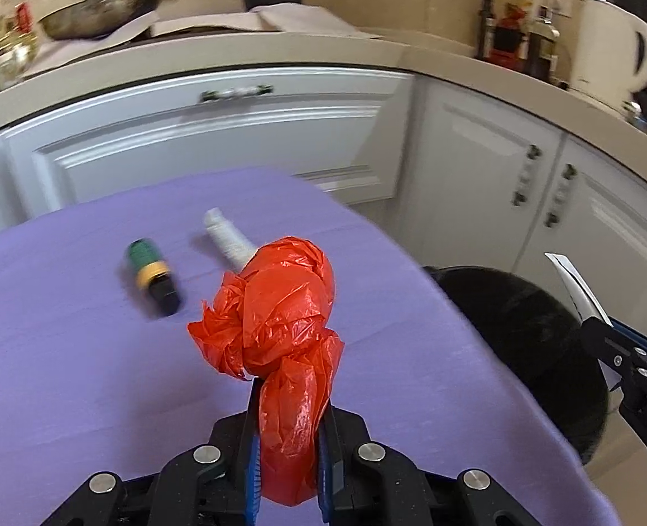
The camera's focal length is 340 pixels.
**Compute the depth of the spot at <353, 282> in camera coordinates. Give it in inches.**
9.6

**The spot at <531, 113> vs the spot at <538, 292>: is the first one farther from the camera? Yes or no?**
yes

**Please tell me the depth of the spot at <71, 62> as seen from the camera. Give it in inches.**
15.0

**Next, the distance between the spot at <129, 311> and the spot at <71, 62>. Give it in inches.**
19.7

**Could you estimate how far the spot at <207, 278> is from the camera (inches)?**
9.4

**Is the spot at <129, 311> in front of the spot at <234, 293>, as seen from the camera? Yes or no?**
no

